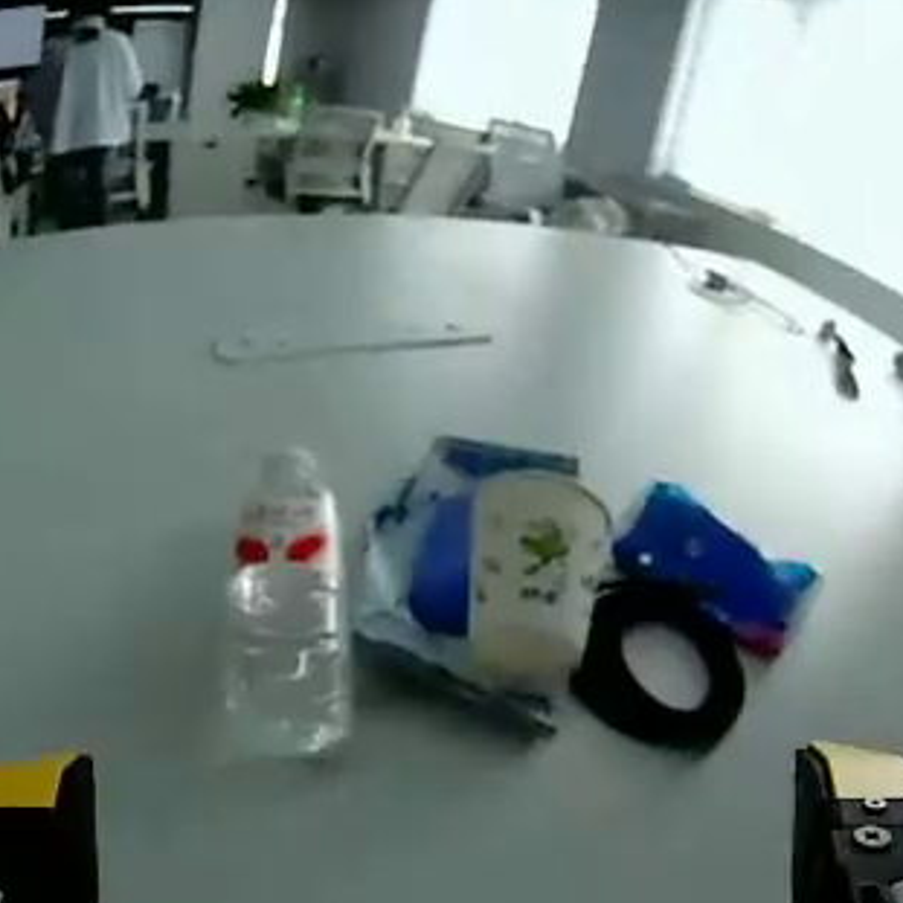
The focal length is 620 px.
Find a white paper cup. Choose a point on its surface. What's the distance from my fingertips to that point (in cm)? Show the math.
Where the fingertips would meet: pixel (412, 737), depth ≈ 12.4 cm
White paper cup: pixel (544, 526), depth ≈ 27.7 cm
Forward = object depth − fingertip depth = 27.7 − 12.4 = 15.3 cm
Right of the fingertips ≈ 5.7 cm
Down from the fingertips ≈ -3.8 cm
Total distance = √(forward² + right² + down²) = √(15.3² + 5.7² + (-3.8)²) = 16.8 cm
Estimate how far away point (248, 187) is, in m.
2.921
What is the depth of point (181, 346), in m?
0.528
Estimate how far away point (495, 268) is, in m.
0.910
